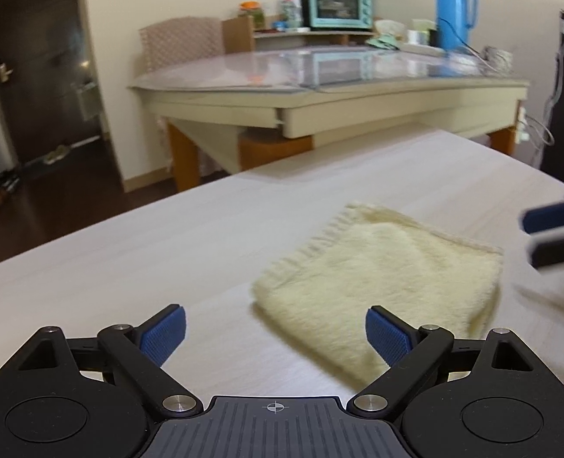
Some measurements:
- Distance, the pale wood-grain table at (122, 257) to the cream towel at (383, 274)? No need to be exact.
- 9 inches
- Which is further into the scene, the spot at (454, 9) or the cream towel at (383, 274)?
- the spot at (454, 9)
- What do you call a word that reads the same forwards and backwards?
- A palindrome
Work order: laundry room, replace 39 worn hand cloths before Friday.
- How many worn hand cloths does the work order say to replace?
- 39 hand cloths
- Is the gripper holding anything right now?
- No object is held between the gripper's fingers.
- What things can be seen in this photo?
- A cream folded cloth on a pale table, a second table with a shiny top, a blue container, a doorway and a black gripper with blue pads are in view.
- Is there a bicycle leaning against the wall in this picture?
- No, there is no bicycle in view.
